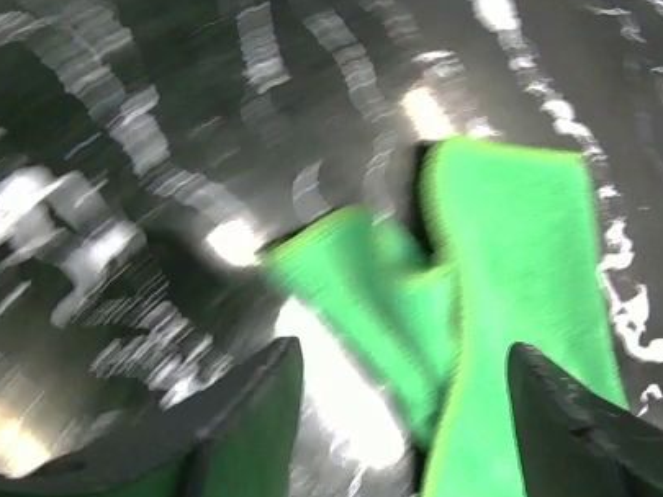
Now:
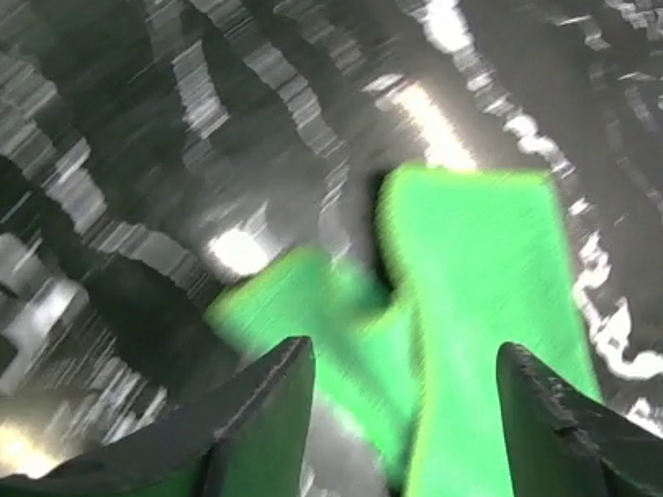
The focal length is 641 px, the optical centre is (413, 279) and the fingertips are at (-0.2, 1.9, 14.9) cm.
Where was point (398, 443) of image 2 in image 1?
[429, 402]
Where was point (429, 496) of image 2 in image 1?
[454, 458]
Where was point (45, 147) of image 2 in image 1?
[115, 91]
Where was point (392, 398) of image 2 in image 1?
[428, 355]
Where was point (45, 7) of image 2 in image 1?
out of view
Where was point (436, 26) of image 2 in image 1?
[484, 5]
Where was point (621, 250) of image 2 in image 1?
[644, 238]
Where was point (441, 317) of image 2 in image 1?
[476, 284]
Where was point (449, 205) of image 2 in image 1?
[489, 177]
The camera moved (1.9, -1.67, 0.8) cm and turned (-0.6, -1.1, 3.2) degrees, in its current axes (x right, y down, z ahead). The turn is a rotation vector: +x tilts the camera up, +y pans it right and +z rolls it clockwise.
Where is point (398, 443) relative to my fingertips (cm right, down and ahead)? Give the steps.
Same point in image 1: (429, 402)
Lens distortion: small
Corrected for the turn = (429, 402) rotated by (0.6, 1.1, -3.2) degrees = (448, 394)
Disparity in x = 448 − 398 = 50 px
Pixels from centre = 448 − 413 = 35 px
Depth = (focal length × move right − pixels from centre × move ahead) ÷ disparity = (641 × 1.9 − 35 × 0.8) ÷ 50 = (1217.9 − 28) ÷ 50 = 1189.9 ÷ 50 = 23.8 cm
Right of the camera = (x − centre x) × depth ÷ focal length = (398 − 413) × 23.8 ÷ 641 = -0.6 cm
Down from the camera = (y − centre y) × depth ÷ focal length = (443 − 279) × 23.8 ÷ 641 = 6.1 cm
From the fingertips = (right, down, depth) − fingertips = (-0.6, 6.1, 23.8) − (-0.2, 1.9, 14.9) = (-0.4, 4.2, 8.9) cm
Between the fingers? no
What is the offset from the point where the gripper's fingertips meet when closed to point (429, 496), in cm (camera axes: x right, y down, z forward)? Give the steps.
Same point in image 1: (454, 458)
Lens distortion: small
Corrected for the turn = (454, 458) rotated by (0.6, 1.1, -3.2) degrees = (476, 448)
Disparity in y = 448 − 496 = -48 px
Pixels from centre = 448 − 279 = 169 px
Depth = (focal length × move down − pixels from centre × move ahead) ÷ disparity = (641 × (-1.67) − 169 × 0.8) ÷ (-48) = (-1070.47 − 135.2) ÷ (-48) = -1205.67 ÷ (-48) = 25.1 cm
Right of the camera = (x − centre x) × depth ÷ focal length = (429 − 413) × 25.1 ÷ 641 = 0.6 cm
Down from the camera = (y − centre y) × depth ÷ focal length = (496 − 279) × 25.1 ÷ 641 = 8.5 cm
From the fingertips = (right, down, depth) − fingertips = (0.6, 8.5, 25.1) − (-0.2, 1.9, 14.9) = (0.8, 6.6, 10.2) cm
Between the fingers? no
